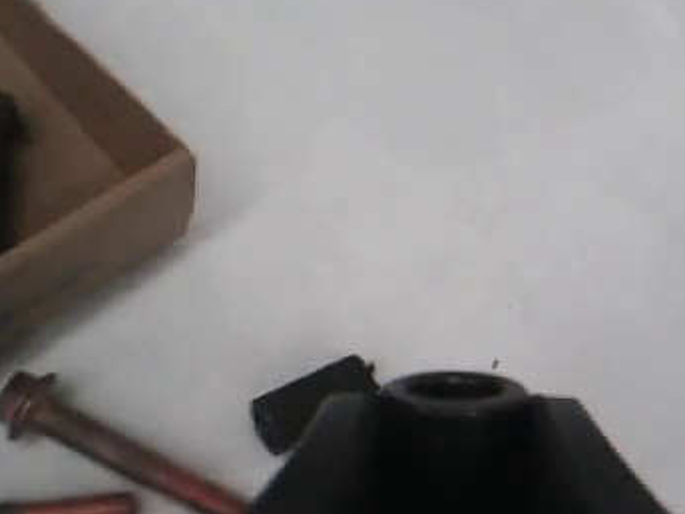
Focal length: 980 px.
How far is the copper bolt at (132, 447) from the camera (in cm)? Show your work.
True size ≈ 6.0 cm
Endpoints: (0, 393), (210, 480)
Size in the image = sqrt((210 - 0)^2 + (480 - 393)^2) = 227 px
Distance from the camera = focal length * true size / size in the image = 980 * 6.0 / 227 = 25.9 cm
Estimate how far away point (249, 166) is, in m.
0.33
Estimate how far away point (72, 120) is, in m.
0.31
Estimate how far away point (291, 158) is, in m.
0.33
